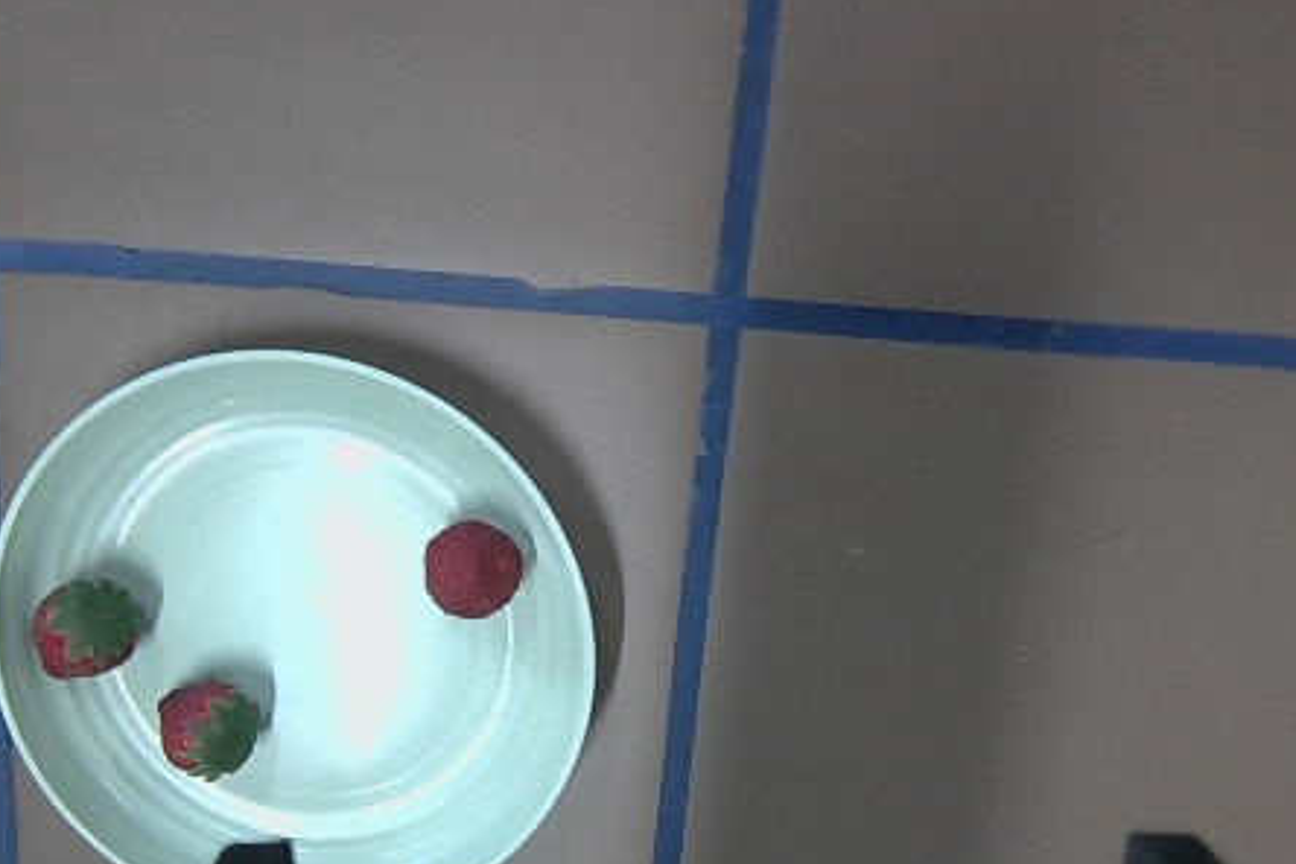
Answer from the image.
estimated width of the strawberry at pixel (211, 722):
3.2 cm.
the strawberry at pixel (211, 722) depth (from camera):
43.7 cm.
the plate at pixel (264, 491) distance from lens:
44.1 cm.
